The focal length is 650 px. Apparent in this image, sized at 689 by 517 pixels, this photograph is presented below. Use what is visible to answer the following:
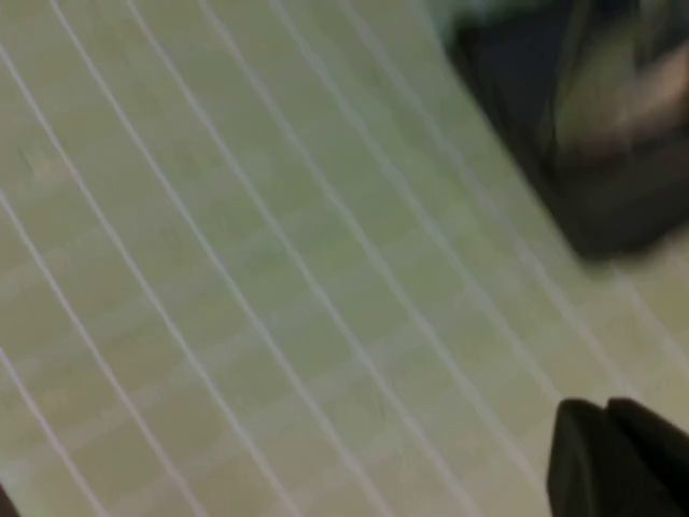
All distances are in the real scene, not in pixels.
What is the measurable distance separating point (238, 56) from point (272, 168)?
7.9 cm

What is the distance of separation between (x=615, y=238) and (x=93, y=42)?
349mm

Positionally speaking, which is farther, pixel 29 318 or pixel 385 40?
pixel 385 40

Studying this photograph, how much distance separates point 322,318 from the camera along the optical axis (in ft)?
1.261

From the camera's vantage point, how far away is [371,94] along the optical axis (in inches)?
16.64

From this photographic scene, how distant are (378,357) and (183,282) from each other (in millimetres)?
121

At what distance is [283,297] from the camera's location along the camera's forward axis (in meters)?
0.384

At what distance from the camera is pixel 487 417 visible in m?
0.385

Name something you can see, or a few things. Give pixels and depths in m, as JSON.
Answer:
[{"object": "blurred dark rack", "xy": [604, 162], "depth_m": 0.431}]

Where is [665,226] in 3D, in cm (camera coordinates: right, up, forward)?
(20.9, 3.0, 42.6)

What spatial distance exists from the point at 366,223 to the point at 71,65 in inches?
8.00

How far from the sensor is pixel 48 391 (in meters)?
0.357

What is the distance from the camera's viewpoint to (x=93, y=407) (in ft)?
1.177

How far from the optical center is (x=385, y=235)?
0.401 meters

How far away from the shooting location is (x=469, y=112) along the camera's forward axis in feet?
1.406

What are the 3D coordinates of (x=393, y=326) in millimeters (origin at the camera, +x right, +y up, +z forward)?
(30, -32, 388)
